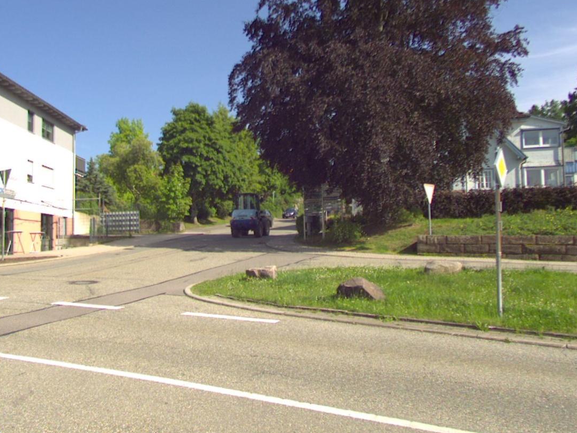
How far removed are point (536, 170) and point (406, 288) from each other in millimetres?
30273

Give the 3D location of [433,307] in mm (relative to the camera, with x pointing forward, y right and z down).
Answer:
(9313, 2326, 1460)

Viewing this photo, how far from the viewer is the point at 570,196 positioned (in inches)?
1322

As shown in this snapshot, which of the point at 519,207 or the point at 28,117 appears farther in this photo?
the point at 519,207

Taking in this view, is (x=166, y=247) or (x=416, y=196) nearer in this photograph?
(x=416, y=196)

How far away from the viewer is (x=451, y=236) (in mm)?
22570

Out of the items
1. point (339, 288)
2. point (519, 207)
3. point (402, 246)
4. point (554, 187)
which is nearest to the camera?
point (339, 288)

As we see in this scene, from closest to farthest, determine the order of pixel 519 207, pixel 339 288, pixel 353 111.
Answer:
1. pixel 339 288
2. pixel 353 111
3. pixel 519 207

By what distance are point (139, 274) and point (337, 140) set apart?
10836 millimetres

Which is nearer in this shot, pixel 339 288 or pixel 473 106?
pixel 339 288

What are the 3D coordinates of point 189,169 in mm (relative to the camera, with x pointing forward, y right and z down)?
(47050, -8812, -4141)

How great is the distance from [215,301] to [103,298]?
256 cm

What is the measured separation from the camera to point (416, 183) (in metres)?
25.8

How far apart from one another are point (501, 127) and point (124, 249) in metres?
18.8

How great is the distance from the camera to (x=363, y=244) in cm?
2472

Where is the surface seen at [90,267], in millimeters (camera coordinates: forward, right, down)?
(18910, -7296, 1829)

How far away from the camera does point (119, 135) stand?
69.9 meters

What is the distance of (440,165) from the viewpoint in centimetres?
2382

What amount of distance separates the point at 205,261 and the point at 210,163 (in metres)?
31.6

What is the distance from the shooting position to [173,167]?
46.5 metres

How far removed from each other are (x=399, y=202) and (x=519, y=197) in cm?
1496

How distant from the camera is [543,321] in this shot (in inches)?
325

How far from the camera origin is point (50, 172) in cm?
3178
